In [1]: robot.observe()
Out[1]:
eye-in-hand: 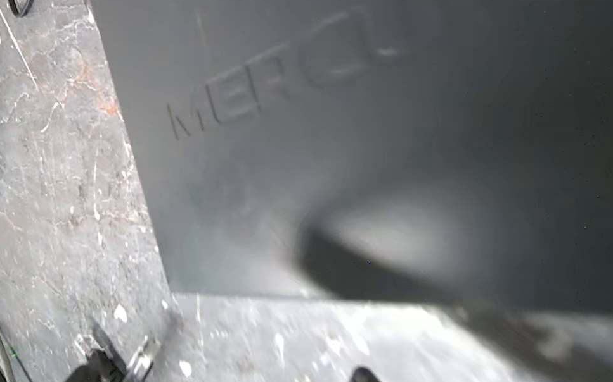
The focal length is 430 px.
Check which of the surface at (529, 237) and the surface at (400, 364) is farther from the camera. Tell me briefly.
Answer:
My answer is the surface at (400, 364).
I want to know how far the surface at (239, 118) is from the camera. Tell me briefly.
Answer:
Estimated at 10.4 centimeters.
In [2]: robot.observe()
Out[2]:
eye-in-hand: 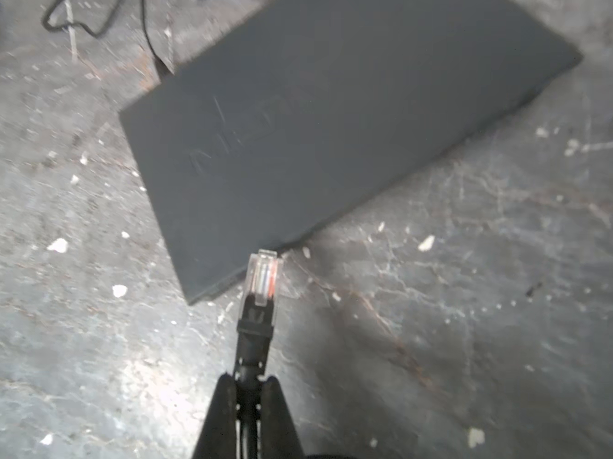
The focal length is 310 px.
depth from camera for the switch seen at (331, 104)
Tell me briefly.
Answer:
That's 12.6 centimeters.
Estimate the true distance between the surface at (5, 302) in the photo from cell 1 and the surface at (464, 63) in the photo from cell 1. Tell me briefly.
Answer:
Close to 41.4 centimeters.
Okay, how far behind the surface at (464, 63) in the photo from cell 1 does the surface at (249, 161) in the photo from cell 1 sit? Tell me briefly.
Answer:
Depth difference is 3.2 centimeters.
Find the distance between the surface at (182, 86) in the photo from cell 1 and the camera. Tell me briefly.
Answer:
Its depth is about 11.2 centimeters.
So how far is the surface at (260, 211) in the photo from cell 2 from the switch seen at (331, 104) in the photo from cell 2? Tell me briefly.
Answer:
Roughly 4.9 centimeters in a straight line.
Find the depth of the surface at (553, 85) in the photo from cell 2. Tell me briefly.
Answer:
14.2 centimeters or so.
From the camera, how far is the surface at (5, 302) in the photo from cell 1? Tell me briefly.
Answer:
That's 34.5 centimeters.
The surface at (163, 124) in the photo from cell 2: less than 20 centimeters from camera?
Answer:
yes
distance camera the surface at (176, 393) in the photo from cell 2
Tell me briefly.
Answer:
The surface at (176, 393) in the photo from cell 2 sits about 13.0 centimeters away.
